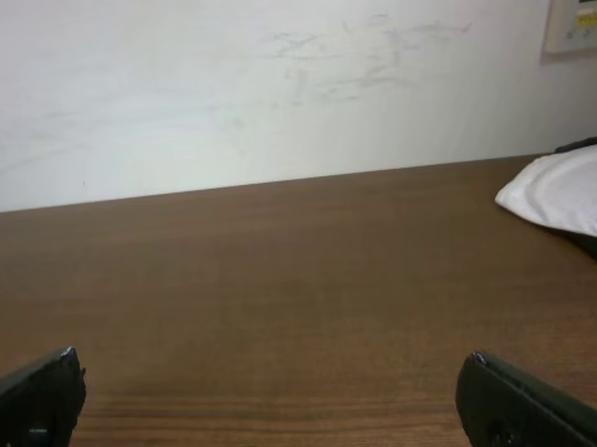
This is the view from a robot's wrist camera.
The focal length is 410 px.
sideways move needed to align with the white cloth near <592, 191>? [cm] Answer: Right 32.1 cm
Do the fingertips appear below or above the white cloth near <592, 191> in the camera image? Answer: Below
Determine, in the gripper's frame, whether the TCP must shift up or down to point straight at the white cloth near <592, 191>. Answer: Down
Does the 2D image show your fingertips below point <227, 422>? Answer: No
